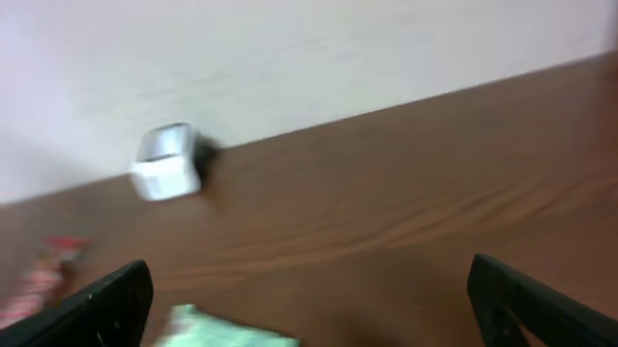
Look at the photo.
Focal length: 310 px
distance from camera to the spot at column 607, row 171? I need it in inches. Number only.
12.6
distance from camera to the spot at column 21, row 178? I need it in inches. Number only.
25.8
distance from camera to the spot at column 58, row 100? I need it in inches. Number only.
22.5
